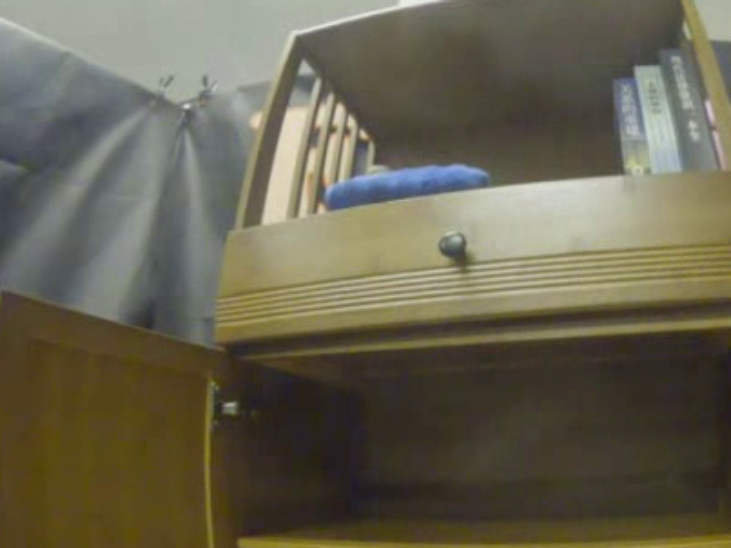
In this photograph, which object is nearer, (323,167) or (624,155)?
(624,155)

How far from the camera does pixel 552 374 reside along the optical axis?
84.6 cm

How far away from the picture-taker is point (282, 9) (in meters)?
2.481

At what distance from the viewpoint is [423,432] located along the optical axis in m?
0.900

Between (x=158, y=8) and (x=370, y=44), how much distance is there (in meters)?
2.021

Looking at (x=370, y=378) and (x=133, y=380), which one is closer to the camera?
(x=133, y=380)

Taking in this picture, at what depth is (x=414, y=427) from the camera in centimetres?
91.0

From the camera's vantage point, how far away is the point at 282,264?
2.123ft

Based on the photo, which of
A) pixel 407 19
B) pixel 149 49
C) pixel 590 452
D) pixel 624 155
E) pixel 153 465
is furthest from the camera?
pixel 149 49

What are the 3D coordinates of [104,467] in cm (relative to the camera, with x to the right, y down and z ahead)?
(-25.2, 17.7, 47.2)

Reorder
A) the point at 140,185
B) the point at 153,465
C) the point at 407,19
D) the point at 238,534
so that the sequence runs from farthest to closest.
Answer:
the point at 140,185
the point at 407,19
the point at 238,534
the point at 153,465

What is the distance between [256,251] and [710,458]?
0.707 metres

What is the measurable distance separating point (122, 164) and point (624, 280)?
3.457 ft

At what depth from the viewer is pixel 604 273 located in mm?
496

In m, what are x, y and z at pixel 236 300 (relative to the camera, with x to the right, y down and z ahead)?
(-0.147, 0.028, 0.651)

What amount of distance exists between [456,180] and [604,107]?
525 millimetres

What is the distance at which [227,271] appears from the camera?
675 millimetres

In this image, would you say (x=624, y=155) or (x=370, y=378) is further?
(x=370, y=378)

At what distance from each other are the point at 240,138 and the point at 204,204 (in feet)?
0.602

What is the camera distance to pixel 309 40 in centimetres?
93.2

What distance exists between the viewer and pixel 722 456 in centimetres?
66.0

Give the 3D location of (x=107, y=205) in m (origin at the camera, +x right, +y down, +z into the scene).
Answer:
(-0.524, -0.172, 1.086)

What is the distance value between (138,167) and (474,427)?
0.921 meters
